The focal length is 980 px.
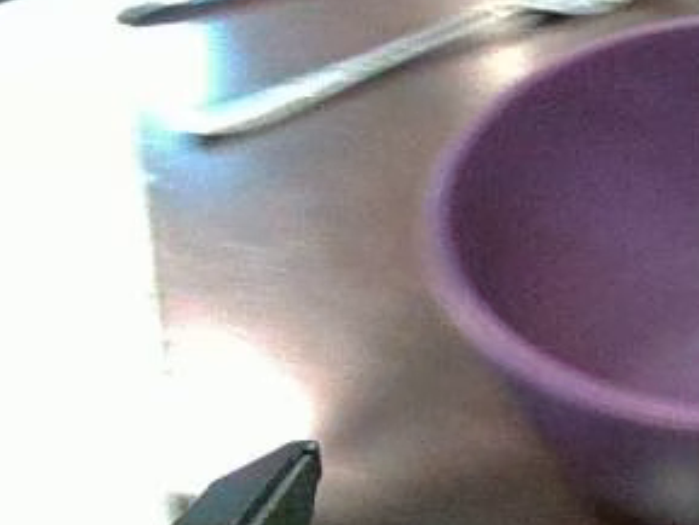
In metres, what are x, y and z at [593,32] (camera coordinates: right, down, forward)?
(0.077, -0.072, 0.303)

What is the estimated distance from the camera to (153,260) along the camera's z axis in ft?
0.908

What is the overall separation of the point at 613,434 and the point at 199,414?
0.122 meters

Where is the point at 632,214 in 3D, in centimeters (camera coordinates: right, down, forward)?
(5.9, -1.0, 19.7)

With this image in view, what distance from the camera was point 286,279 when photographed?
0.848 feet

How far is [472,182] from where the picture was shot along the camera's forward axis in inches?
6.91

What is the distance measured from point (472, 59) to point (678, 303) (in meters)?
0.140

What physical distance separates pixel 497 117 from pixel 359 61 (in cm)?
15.7

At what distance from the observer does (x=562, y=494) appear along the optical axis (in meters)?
0.183

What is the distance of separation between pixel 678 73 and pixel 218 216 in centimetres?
14.3

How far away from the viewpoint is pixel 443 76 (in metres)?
0.313

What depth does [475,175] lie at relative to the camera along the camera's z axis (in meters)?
0.176

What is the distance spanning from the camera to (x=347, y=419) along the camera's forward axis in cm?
21.5

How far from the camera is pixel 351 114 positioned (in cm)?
31.1

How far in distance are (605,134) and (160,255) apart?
0.445 feet

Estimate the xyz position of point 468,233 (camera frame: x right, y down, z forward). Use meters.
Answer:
(0.021, -0.005, 0.172)

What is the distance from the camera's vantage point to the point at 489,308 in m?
0.172
